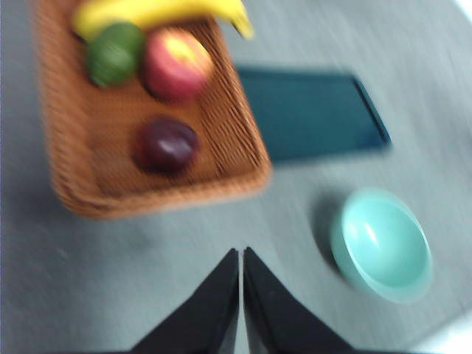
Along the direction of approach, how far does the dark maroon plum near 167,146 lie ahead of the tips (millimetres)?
195mm.
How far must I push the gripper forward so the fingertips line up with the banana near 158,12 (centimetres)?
32.0cm.
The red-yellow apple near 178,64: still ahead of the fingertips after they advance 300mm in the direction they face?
No.
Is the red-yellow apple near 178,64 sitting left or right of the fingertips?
Left.
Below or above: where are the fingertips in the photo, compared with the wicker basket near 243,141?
Below.
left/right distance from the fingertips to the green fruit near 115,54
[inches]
5.0in to the left.
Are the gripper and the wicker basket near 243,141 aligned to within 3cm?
Yes.
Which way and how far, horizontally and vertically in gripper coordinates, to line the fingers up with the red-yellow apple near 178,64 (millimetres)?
66mm to the left; 59mm up.
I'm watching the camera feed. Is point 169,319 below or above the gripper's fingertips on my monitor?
Below.
